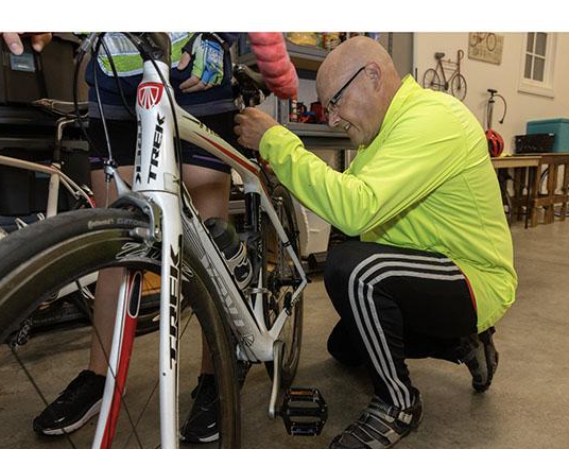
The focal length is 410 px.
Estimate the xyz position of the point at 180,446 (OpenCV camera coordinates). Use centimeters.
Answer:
(-25, 54, 100)

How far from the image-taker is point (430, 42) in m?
4.00

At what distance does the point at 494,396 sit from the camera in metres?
1.23

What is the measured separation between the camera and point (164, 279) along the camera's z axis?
56 centimetres

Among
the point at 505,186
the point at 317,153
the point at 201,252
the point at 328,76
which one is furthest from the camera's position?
the point at 505,186

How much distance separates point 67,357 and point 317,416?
1.01m

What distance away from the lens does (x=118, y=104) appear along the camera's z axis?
0.96 meters

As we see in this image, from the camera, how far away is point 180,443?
1002mm

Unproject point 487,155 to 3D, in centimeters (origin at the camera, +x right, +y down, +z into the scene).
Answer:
(51, -17, 104)

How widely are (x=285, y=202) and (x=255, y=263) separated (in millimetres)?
327

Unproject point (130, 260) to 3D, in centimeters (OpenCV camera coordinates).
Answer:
(-21, 5, 55)

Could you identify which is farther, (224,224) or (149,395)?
(149,395)

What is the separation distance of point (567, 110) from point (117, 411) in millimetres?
7039

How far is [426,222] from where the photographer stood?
106 centimetres

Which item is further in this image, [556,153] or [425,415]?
[556,153]

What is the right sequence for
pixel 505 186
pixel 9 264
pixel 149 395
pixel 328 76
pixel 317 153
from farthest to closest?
pixel 505 186 → pixel 317 153 → pixel 149 395 → pixel 328 76 → pixel 9 264

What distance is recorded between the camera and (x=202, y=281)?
2.20 feet

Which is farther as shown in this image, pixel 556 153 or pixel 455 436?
pixel 556 153

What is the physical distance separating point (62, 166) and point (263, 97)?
3.81 feet

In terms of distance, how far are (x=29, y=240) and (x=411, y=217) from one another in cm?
89

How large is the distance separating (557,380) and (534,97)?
16.7ft

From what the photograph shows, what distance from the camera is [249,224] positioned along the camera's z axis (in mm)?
1073

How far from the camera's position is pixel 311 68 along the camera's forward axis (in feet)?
9.28
